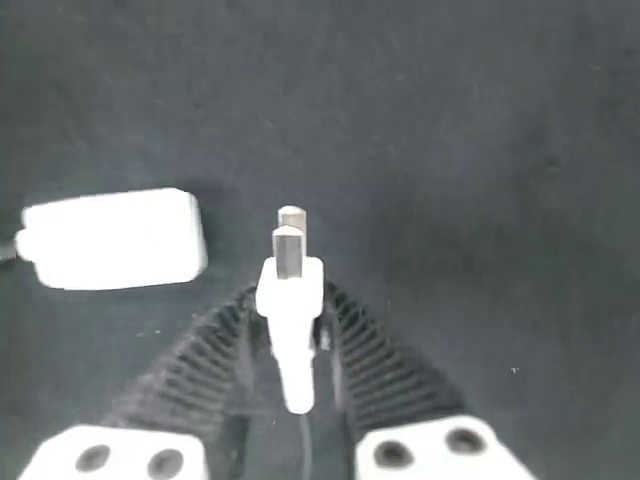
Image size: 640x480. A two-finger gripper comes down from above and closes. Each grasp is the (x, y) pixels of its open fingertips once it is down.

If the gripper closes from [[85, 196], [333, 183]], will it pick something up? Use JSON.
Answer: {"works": false, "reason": "finger_hits_object"}

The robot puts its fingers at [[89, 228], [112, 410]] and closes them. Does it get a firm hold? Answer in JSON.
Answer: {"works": false, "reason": "finger_hits_object"}

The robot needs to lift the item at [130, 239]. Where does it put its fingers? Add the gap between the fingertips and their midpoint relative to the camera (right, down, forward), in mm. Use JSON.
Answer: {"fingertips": [[113, 162], [129, 306]], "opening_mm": 52, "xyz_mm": [-69, 1, 163]}

